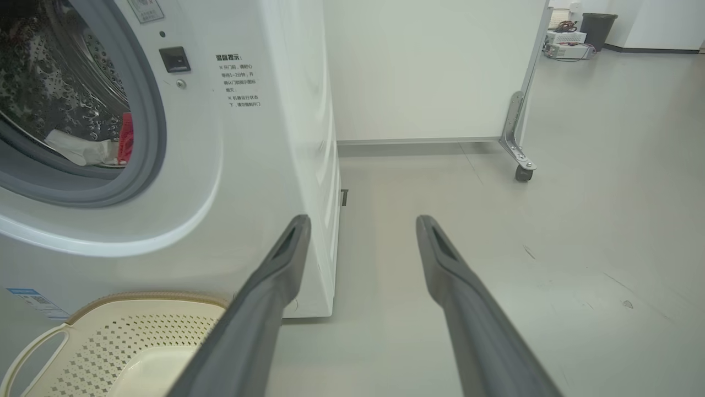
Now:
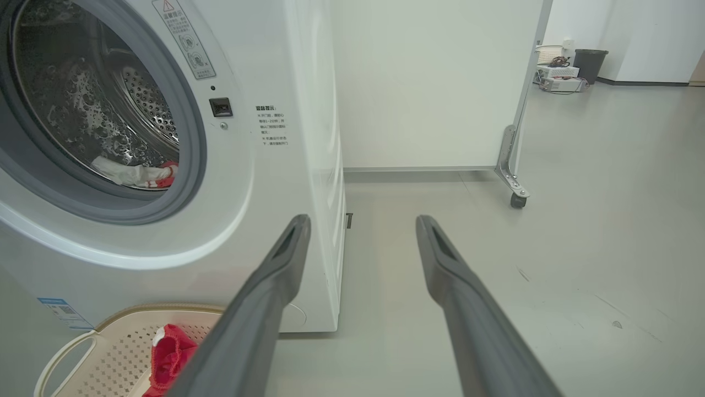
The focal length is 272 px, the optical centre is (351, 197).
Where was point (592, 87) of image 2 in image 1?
[599, 55]
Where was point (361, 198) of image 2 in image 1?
[357, 173]
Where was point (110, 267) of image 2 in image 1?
[77, 255]
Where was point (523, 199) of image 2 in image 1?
[529, 172]
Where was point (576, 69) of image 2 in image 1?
[583, 35]
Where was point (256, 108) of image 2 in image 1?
[217, 57]
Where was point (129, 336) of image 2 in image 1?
[106, 327]
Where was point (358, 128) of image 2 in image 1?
[352, 97]
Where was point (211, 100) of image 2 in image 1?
[162, 51]
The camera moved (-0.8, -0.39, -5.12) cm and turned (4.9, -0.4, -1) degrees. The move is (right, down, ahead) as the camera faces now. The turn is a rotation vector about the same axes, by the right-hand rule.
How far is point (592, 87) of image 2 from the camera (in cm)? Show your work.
In image 1: (599, 55)
Lens distortion: too large to triangulate
Estimated depth ≈ 224.4 cm
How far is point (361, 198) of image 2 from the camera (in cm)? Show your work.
In image 1: (357, 173)
Lens distortion: small
Corrected for the turn = (357, 173) rotated by (-4.9, 0.4, 1) degrees = (359, 196)
Parallax in x = 359 − 361 = -2 px, too small to triangulate
Estimated depth ≈ 93.2 cm
